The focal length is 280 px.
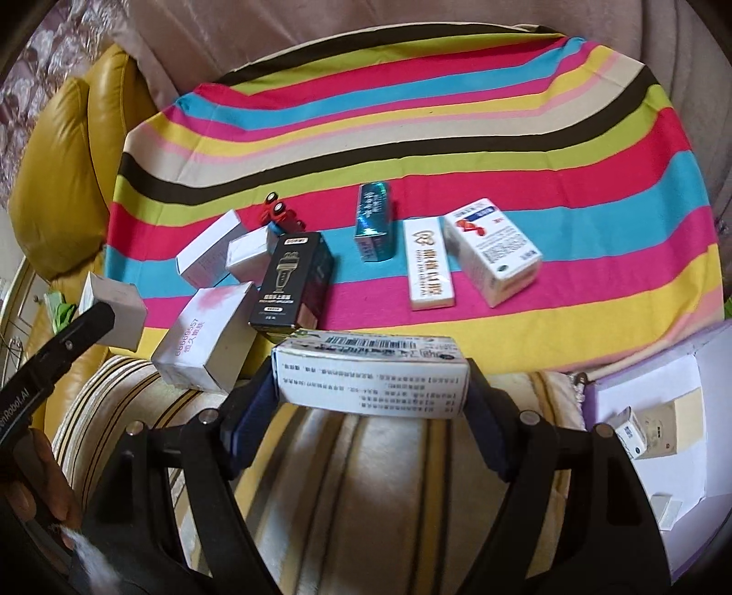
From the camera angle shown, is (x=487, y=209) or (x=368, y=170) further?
(x=368, y=170)

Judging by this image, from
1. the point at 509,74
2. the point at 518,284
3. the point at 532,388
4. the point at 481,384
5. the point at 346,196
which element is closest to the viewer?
the point at 481,384

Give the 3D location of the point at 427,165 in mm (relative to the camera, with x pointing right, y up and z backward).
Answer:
(65, 137, -299)

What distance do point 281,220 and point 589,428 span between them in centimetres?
30.2

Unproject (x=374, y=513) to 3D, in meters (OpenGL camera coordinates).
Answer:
(0.002, -0.091, -0.085)

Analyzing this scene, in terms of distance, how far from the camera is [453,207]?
25.5cm

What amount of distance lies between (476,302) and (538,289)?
0.052 meters

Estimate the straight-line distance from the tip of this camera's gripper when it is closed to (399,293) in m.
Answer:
0.095

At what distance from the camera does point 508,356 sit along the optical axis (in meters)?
0.171

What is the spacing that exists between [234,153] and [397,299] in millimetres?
441

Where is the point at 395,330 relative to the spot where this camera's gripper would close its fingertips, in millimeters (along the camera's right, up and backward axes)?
(17, 4, -71)

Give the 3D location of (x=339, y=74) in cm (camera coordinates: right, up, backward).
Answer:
(-6.6, 44.3, -47.0)

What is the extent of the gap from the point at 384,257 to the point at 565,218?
181mm

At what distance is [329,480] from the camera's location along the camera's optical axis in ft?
0.331

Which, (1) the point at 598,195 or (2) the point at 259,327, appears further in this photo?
(1) the point at 598,195

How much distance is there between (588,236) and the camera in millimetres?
202

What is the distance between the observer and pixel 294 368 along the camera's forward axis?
0.097 meters

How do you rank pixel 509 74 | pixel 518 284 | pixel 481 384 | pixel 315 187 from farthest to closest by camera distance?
pixel 509 74 → pixel 315 187 → pixel 518 284 → pixel 481 384

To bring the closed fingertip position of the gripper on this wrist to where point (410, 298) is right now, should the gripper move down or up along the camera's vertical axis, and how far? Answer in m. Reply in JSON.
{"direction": "up", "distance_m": 0.027}

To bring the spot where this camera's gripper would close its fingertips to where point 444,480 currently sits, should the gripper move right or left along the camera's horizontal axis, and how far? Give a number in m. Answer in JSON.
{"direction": "right", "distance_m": 0.030}

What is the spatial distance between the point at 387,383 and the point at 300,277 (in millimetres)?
121

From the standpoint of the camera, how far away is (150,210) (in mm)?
353

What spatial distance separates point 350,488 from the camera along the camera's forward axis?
0.316 feet

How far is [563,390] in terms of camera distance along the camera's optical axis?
0.460ft

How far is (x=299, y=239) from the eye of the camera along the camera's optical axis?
21.6cm

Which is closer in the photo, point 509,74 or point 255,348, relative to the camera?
point 255,348

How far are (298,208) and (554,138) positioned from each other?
1.147ft
